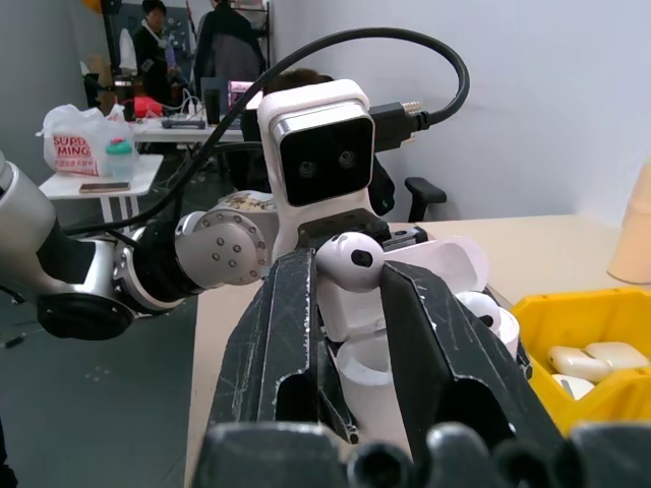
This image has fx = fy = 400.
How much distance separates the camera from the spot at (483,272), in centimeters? 12.6 centimeters.
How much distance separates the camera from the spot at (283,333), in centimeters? 6.3 centimeters.
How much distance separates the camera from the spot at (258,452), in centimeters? 4.3 centimeters.
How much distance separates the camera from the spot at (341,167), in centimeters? 16.7 centimeters.
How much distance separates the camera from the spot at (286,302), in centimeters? 7.0 centimeters.
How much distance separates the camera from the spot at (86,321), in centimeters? 28.8 centimeters.
